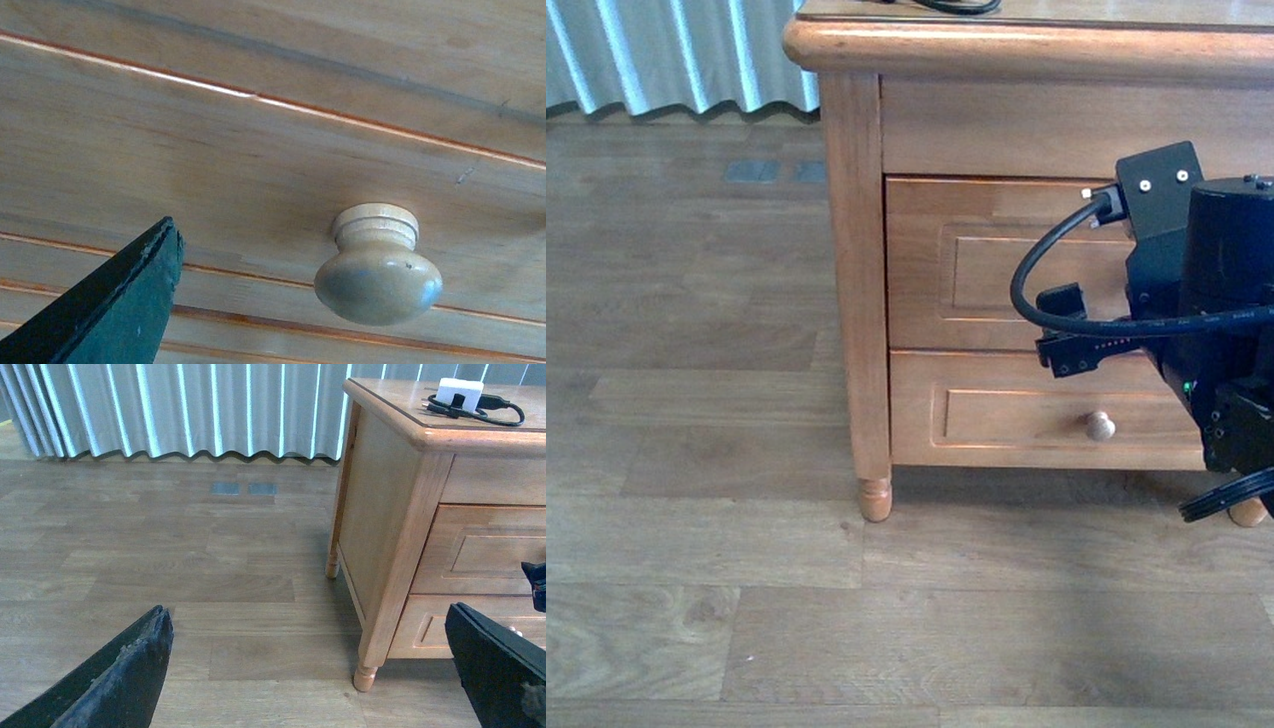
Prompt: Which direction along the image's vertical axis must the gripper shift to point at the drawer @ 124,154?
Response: up

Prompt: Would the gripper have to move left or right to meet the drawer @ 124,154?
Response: left

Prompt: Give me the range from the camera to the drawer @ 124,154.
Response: 87 millimetres

